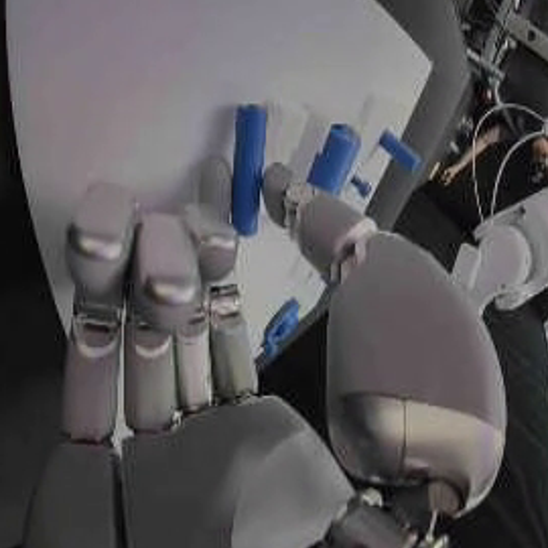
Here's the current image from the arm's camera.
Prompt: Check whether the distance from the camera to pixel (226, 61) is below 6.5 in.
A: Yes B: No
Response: A

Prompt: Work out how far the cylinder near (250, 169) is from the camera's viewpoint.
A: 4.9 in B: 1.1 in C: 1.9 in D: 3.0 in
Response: A

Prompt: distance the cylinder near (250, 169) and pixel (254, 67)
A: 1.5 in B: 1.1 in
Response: A

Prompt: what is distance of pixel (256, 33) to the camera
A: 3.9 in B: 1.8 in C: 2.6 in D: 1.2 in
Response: A

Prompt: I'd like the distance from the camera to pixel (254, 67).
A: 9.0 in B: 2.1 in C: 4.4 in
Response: C

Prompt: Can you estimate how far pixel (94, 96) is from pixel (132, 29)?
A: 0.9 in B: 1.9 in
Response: A

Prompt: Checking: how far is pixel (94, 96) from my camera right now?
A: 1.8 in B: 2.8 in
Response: B

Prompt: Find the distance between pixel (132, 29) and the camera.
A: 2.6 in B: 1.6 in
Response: A

